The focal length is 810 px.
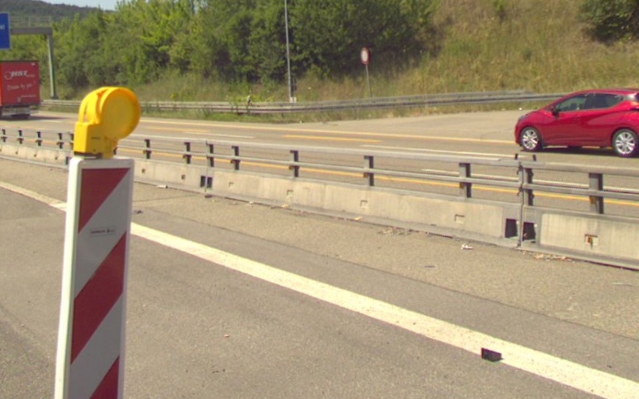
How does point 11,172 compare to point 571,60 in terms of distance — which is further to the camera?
point 571,60

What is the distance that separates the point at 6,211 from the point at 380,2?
114 feet

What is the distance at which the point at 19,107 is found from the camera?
165 ft

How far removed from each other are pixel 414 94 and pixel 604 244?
1399 inches

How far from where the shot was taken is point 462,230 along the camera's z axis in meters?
8.55

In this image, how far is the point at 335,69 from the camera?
1809 inches

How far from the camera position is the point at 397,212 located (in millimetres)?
9278

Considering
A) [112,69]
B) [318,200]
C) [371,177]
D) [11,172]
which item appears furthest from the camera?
[112,69]

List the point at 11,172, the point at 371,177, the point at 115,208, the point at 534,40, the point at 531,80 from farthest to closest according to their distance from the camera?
the point at 534,40
the point at 531,80
the point at 11,172
the point at 371,177
the point at 115,208

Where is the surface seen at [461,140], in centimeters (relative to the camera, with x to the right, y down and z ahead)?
(478, -198, 2800)

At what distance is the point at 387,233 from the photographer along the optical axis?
931 centimetres

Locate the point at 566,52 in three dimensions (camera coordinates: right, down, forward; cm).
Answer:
(1272, -740, 4252)

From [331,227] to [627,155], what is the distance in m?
10.1

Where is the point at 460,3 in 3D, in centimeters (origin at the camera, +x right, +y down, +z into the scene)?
(838, -1136, 4829)

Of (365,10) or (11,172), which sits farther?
(365,10)

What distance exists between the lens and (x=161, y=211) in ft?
38.2

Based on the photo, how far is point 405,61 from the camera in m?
44.8

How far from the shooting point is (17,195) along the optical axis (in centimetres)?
1402

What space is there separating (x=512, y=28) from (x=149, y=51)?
104 feet

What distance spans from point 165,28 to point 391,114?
3354cm

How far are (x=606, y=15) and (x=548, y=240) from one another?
36.2m

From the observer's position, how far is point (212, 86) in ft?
187

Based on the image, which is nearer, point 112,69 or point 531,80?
point 531,80
